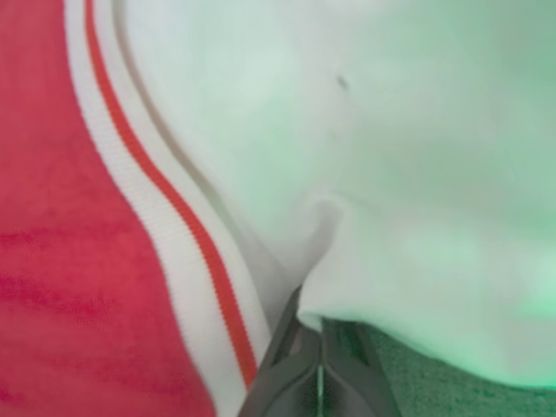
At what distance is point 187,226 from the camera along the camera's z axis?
10.3 centimetres

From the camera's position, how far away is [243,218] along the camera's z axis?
101 mm

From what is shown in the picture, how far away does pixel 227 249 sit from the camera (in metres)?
0.100

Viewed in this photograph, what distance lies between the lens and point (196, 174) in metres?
0.104

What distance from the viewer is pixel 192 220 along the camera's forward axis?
103 mm
